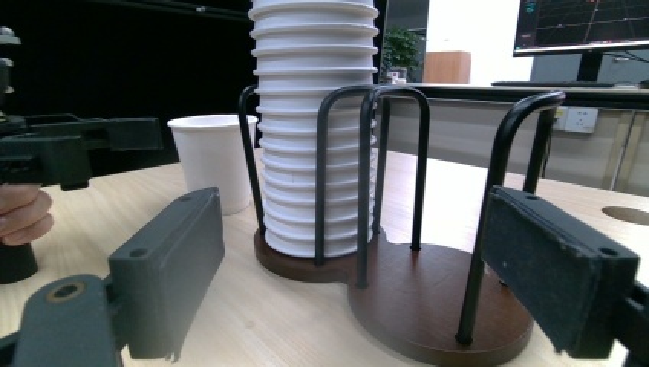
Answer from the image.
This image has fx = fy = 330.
What distance separates the point at (602, 228) from the camera?
A. 52.7 centimeters
B. 17.9 centimeters
C. 30.7 centimeters
Answer: C
Which of the two, the point at (329, 208) or the point at (147, 74), is further from the camera?
A. the point at (147, 74)
B. the point at (329, 208)
Answer: A
How far away does the point at (55, 165) sit from the point where this was shot?
A. 16.4 centimeters
B. 29.6 centimeters
C. 53.4 centimeters
Answer: A
how far is it the point at (602, 228) to the point at (479, 48)
A. 632.0 centimeters
B. 274.8 centimeters
C. 416.7 centimeters
Answer: C
What's the distance from my viewpoint to the point at (71, 214)?
A. 62.2 centimeters
B. 110.2 centimeters
C. 35.2 centimeters
Answer: C
camera-to-point at (479, 48) minus camera-to-point at (238, 222)?
A. 193.8 centimeters
B. 107.4 centimeters
C. 59.5 centimeters
D. 349.9 centimeters
Answer: D
